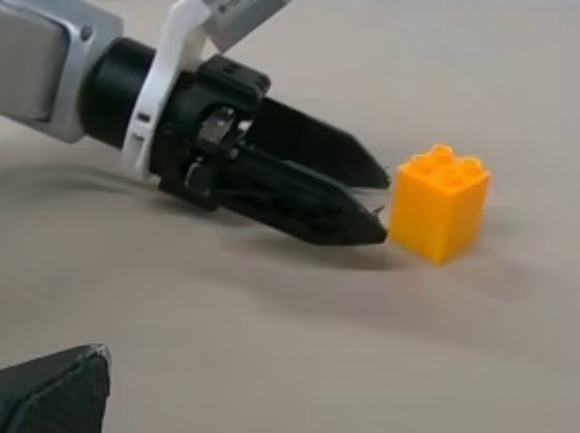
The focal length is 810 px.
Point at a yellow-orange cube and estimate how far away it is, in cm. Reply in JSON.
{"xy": [440, 202], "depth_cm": 34.9}
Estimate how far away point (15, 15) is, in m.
0.33
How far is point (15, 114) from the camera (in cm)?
35.9
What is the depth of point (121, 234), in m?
0.35
